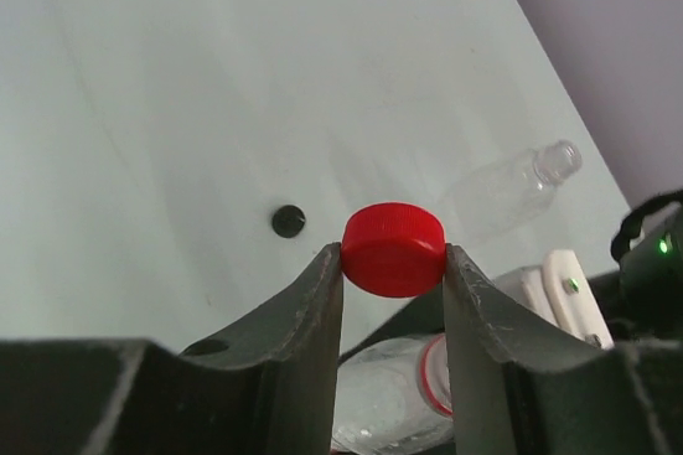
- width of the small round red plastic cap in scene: 1.2 inches.
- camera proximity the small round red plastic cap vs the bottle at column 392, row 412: The small round red plastic cap.
